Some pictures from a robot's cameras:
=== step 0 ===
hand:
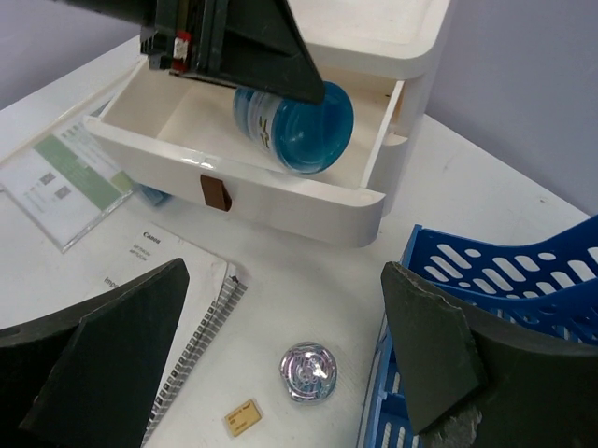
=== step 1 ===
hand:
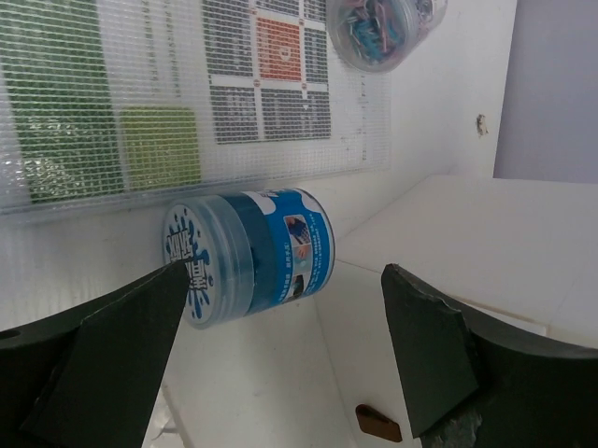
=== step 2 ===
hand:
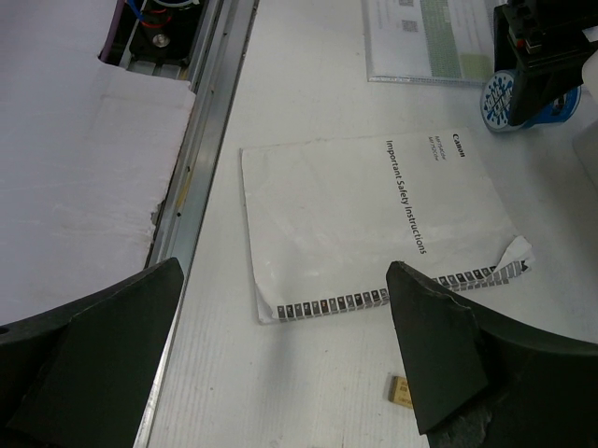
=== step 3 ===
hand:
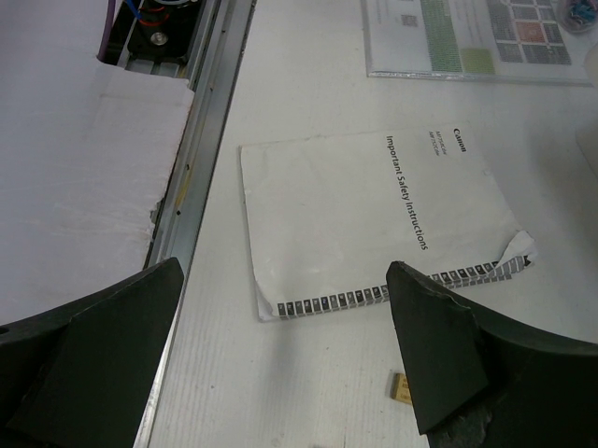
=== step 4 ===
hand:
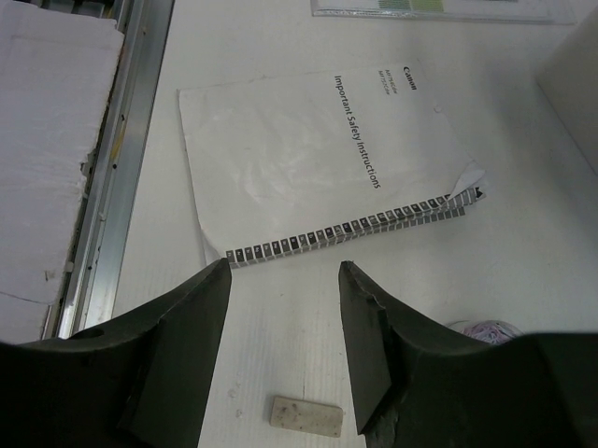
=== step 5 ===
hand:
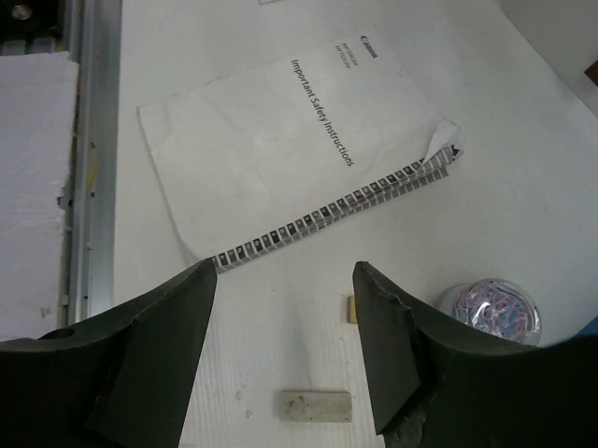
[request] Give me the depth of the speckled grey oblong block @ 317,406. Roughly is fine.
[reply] 273 millimetres
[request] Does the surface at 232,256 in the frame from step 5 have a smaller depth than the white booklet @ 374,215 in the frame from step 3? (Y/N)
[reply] Y
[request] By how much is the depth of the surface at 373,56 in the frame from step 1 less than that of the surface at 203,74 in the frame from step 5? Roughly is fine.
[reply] 129 millimetres
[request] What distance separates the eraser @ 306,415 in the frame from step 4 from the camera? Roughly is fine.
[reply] 275 millimetres
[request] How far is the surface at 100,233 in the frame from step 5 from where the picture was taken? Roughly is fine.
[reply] 325 millimetres
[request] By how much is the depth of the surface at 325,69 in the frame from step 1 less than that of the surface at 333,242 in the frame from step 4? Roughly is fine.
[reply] 66 millimetres
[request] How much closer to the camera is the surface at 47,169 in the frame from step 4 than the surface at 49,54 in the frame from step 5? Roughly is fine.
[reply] 58 millimetres
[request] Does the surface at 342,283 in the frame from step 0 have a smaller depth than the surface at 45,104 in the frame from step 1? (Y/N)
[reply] N
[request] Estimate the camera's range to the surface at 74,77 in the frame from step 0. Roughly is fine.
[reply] 693 millimetres
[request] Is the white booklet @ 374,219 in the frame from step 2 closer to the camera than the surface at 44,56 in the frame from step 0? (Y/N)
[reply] Y
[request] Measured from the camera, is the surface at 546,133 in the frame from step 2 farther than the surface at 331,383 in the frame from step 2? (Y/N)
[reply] Y
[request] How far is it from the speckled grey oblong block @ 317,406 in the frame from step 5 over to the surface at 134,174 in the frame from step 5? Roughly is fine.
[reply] 255 millimetres
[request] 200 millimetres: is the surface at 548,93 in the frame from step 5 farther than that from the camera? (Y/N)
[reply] Y
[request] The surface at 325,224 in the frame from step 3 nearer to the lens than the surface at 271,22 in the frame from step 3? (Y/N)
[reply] Y
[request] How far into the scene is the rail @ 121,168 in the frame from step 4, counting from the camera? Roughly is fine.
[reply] 333 millimetres
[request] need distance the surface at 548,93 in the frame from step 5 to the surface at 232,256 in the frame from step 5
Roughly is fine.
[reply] 354 millimetres
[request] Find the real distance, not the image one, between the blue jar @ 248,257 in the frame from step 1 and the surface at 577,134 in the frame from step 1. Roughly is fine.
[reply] 421 millimetres
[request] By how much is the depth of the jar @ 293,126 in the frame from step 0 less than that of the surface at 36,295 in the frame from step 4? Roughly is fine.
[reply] 46 millimetres
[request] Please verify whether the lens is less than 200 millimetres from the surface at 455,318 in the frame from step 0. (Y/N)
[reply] Y
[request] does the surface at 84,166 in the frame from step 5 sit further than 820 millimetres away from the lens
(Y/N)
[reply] N
